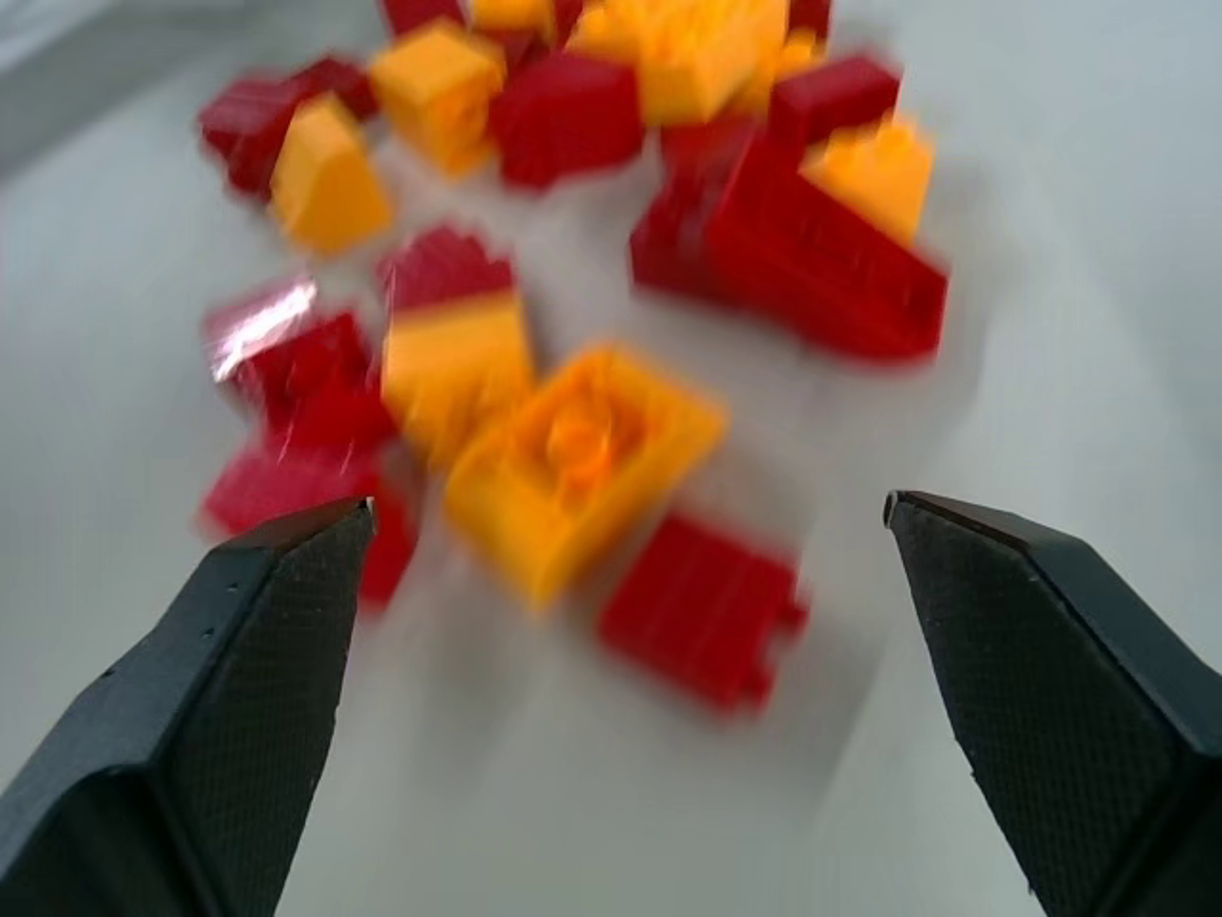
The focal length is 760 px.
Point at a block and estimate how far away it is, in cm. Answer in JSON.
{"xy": [558, 478], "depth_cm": 14.4}
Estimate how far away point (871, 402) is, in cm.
17.3
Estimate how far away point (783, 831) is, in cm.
12.3
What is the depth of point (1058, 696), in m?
0.067
